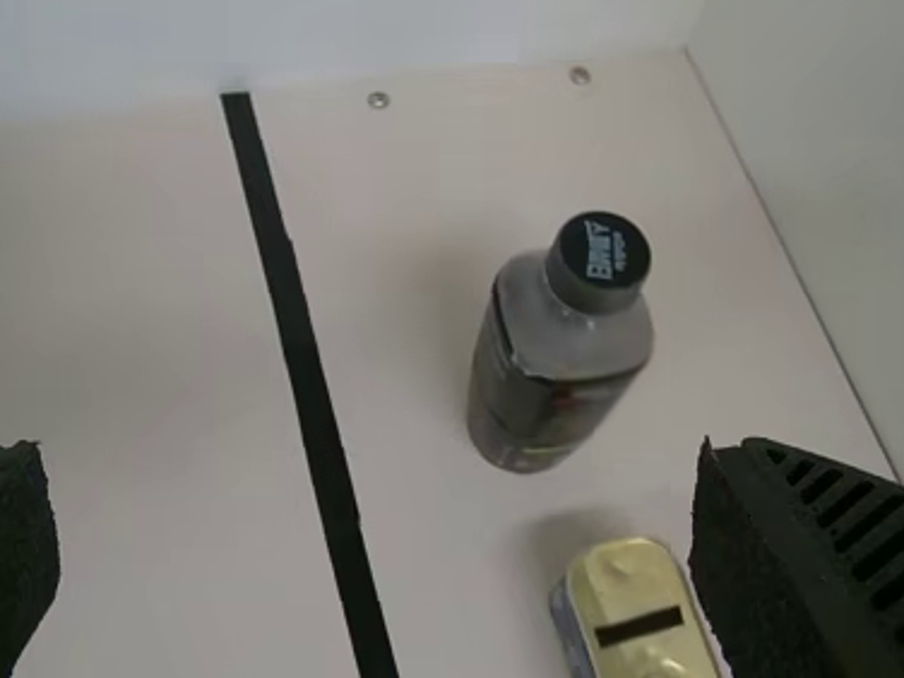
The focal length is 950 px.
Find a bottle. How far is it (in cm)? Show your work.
Location: (551, 371)
Edge pixels: (484, 320), (644, 365)
Apparent size = √((644 - 484)² + (365 - 320)²) = 166 px
Physical size ≈ 7.3 cm
Depth = focal length × physical size / apparent size = 950 × 7.3 / 166 = 41.8 cm
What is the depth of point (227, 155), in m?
0.57
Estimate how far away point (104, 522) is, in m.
0.47
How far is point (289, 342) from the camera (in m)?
0.52
